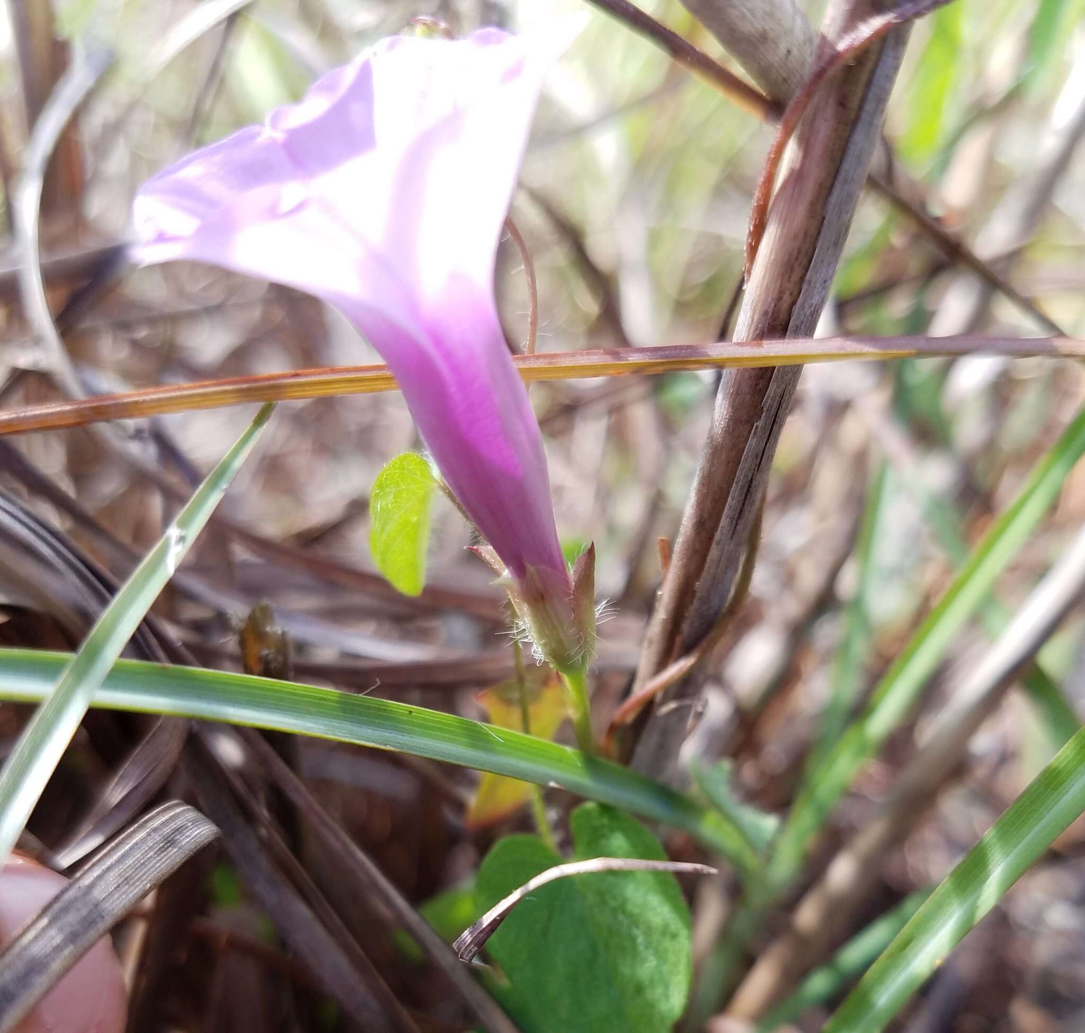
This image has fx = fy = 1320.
Measured end to end, the magenta flower tube is approximately 3.7 cm.
Seen from the camera, of the magenta flower tube and the thin twig at (30, 207) the further one is the thin twig.
